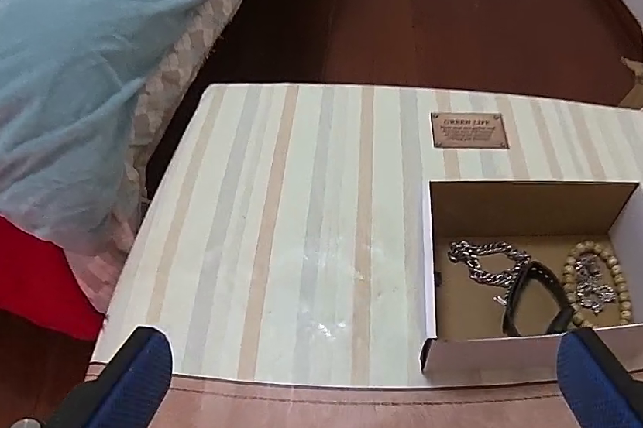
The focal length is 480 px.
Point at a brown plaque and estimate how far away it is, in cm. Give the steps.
Pixel: (450, 130)
Endpoints: (432, 130), (505, 130)
Span in the image = 505 - 432 = 73 px
True span ≈ 7.5 cm
Distance from the camera = focal length · true span / span in the image = 480 · 7.5 / 73 = 49.3 cm
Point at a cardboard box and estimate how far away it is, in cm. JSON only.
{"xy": [541, 217], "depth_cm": 36.4}
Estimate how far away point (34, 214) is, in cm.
36.6
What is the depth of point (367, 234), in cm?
39.4
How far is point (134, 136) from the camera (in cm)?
50.4
